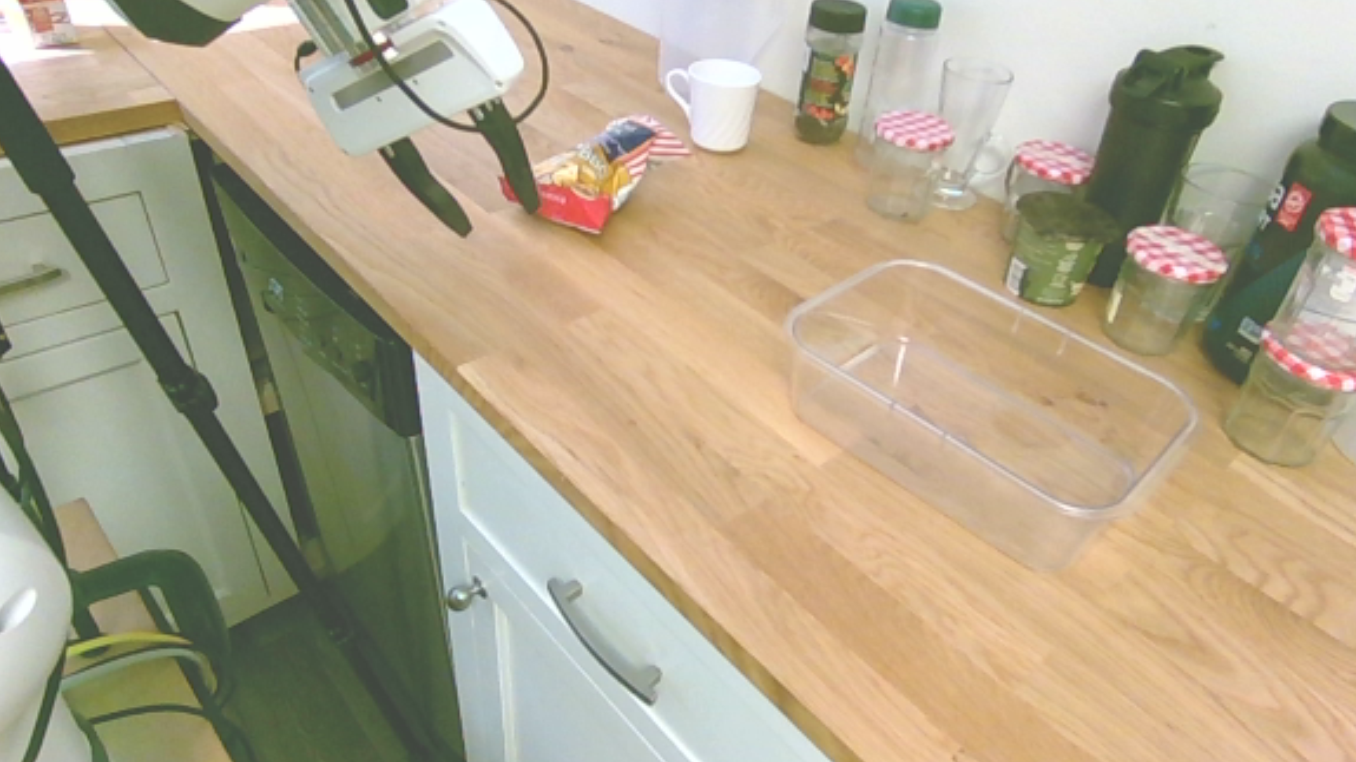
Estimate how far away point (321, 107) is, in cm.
76.5
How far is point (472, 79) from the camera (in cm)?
69.1
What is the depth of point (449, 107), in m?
0.717
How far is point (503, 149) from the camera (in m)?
0.735
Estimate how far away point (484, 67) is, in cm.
67.7
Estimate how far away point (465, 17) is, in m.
0.668
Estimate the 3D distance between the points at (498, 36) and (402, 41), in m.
0.072
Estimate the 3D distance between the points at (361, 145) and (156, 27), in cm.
21.6
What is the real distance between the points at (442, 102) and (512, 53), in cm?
7.0
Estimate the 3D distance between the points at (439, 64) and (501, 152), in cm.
7.9
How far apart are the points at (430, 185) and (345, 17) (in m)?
0.159
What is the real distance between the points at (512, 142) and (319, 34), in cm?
15.8
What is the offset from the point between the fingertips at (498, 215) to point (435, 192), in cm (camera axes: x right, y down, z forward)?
-5.4, -2.0, -0.4
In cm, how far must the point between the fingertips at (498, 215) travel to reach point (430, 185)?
6.3
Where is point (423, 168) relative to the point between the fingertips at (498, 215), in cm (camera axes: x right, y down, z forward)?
-6.2, -3.9, -1.1
